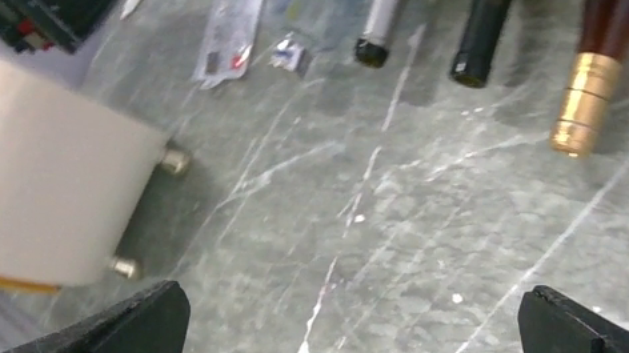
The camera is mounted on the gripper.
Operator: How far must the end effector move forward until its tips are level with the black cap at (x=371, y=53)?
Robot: 312 mm ahead.
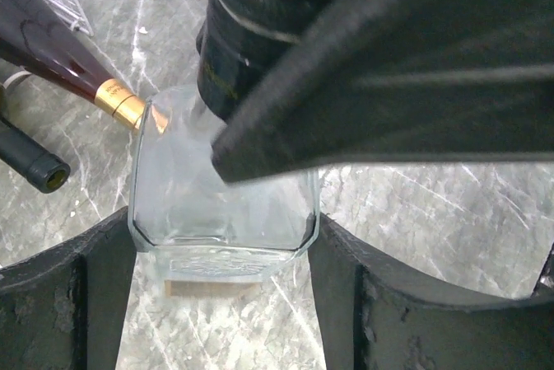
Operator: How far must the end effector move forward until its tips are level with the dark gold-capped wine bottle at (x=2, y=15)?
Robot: 221 mm ahead.
